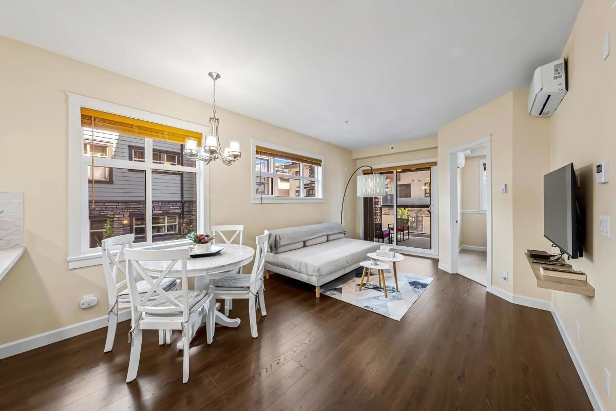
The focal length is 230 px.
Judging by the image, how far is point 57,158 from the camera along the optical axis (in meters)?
2.16

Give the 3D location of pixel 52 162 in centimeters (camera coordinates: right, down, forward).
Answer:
(-239, -40, 214)

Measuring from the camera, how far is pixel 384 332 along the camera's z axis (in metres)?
2.26

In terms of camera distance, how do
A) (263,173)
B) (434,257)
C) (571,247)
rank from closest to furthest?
(571,247) → (263,173) → (434,257)

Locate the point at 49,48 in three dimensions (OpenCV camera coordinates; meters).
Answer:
(-2.35, -1.43, 2.07)

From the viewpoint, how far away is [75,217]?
2234 millimetres

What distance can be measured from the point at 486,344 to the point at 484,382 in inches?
21.4

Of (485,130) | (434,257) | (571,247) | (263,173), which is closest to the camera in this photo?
(571,247)

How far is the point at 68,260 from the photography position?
7.17 feet

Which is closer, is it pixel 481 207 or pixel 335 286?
pixel 335 286

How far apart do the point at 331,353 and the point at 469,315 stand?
172 centimetres

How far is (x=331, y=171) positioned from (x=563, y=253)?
4.00 m

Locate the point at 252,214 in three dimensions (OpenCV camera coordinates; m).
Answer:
(-0.93, 0.14, 3.79)

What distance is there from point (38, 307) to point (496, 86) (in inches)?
209

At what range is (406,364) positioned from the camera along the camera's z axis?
5.97 ft

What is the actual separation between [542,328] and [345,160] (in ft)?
14.8

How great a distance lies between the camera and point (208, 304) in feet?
6.94

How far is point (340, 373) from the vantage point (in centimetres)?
173

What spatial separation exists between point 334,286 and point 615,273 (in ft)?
8.91

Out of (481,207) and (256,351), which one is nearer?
(256,351)

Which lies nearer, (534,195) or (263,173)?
(534,195)

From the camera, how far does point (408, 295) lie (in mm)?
3086

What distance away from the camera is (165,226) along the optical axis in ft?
9.74
